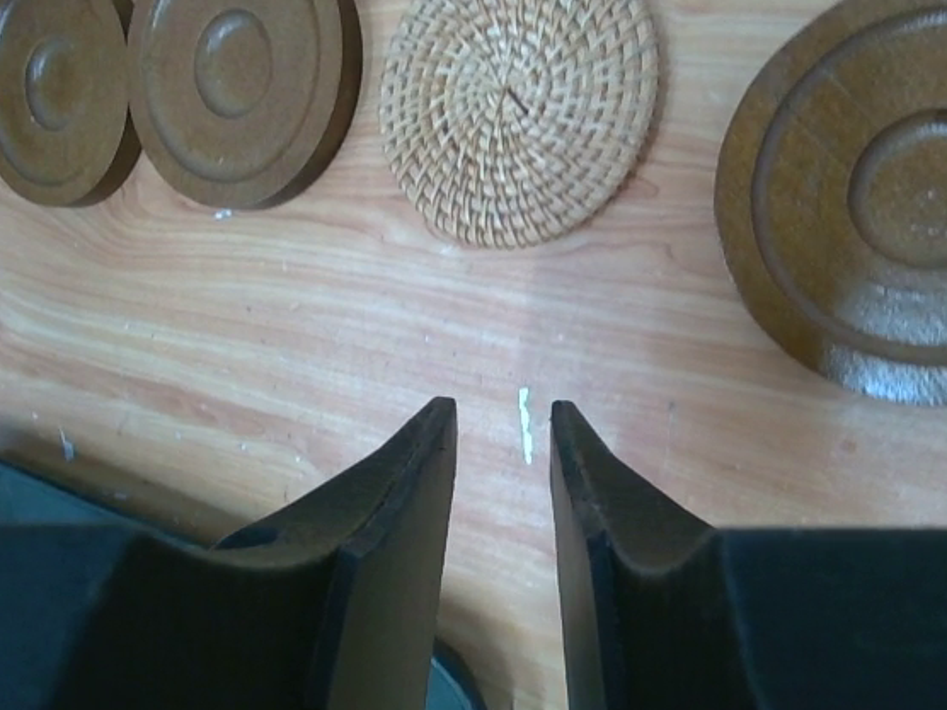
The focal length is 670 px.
Input: Quick question: the dark wood coaster @ (63, 142) or the brown coaster @ (900, 176), which is farther from the gripper's fingertips?
(A) the dark wood coaster
(B) the brown coaster
Output: A
Input: What horizontal direction, left or right, takes the brown coaster @ (900, 176) to the wicker coaster @ (522, 77) in this picture?
(A) left
(B) right
Output: A
Input: Does a 300 mm forward stroke of the gripper carry the fingertips past the wicker coaster @ (522, 77)?
(A) No
(B) Yes
Output: B
